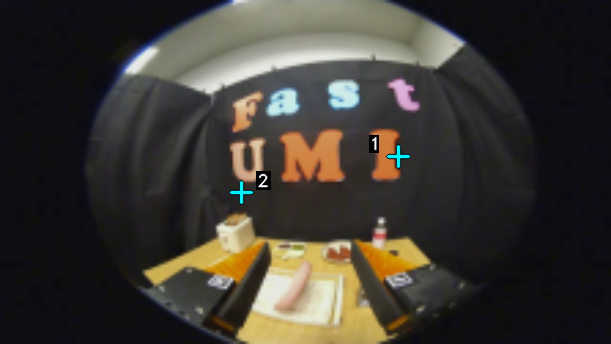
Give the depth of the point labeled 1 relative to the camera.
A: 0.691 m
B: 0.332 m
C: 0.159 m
A
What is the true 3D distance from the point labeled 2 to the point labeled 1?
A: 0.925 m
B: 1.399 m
A
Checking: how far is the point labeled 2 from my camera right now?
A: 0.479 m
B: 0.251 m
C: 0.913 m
C
